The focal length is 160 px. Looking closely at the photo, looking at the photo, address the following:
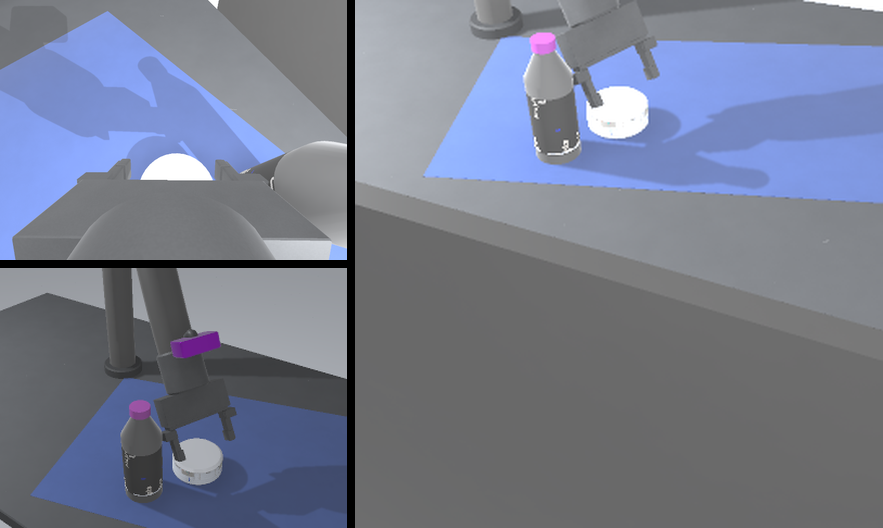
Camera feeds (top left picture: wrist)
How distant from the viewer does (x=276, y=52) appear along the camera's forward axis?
55.0 centimetres

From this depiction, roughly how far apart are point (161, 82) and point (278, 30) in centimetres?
48.9

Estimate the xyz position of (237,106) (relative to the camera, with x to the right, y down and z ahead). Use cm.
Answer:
(10.0, -3.8, 25.2)

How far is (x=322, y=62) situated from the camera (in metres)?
0.442

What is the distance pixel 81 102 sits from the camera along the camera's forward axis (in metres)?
0.265

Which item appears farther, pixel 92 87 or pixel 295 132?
pixel 92 87

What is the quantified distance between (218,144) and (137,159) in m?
0.117

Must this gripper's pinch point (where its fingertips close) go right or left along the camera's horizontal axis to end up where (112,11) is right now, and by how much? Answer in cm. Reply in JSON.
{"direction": "left", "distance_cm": 13.4}

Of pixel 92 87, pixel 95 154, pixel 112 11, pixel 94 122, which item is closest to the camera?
pixel 95 154

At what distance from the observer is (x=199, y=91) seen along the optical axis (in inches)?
10.41

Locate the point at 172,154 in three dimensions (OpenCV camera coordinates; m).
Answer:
(-0.002, 0.029, 0.191)

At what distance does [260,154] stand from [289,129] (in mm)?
62

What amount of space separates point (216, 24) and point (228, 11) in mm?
455

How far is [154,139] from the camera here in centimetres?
23.4

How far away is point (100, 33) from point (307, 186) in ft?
1.312

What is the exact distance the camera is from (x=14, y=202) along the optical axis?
0.208m

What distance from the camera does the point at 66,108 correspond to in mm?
261

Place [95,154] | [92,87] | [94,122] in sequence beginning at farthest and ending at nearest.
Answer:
[92,87] → [94,122] → [95,154]

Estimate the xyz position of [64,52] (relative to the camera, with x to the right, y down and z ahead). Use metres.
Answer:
(-0.210, -0.151, 0.311)

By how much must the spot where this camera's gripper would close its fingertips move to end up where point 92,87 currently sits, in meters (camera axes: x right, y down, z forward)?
(-0.139, -0.113, 0.115)

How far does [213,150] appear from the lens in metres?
0.225

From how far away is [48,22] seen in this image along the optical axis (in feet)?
1.144

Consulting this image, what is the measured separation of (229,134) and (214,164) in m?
0.049

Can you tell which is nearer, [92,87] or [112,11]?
[92,87]

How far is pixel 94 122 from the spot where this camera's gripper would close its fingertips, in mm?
158

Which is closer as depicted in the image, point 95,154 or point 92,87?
point 95,154
